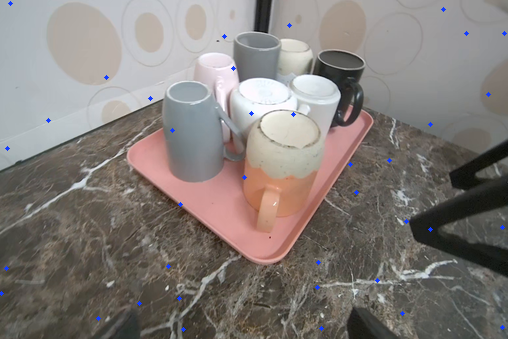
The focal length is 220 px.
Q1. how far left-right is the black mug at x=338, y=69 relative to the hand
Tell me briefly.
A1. Something like 0.151 m to the right.

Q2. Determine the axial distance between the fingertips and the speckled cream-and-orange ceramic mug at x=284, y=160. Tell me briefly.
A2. 0.152 m.

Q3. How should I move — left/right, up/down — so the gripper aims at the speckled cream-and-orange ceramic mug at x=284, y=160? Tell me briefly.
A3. Approximately 0.042 m to the right and 0.015 m up.

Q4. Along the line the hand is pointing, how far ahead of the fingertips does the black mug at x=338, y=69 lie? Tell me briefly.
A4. 0.329 m from the fingertips.

